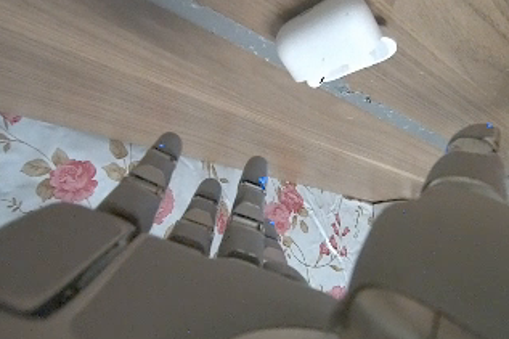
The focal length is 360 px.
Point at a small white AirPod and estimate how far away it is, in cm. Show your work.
Location: (329, 42)
Edges: (287, 68), (375, 18)
Size in pixels = sqrt((375 - 287)^2 + (68 - 18)^2) = 101 px
True size ≈ 5.4 cm
Distance from the camera = focal length * true size / size in pixels = 360 * 5.4 / 101 = 19.2 cm
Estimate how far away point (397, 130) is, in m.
0.374
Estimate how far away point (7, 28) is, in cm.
22.7
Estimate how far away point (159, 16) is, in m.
0.212
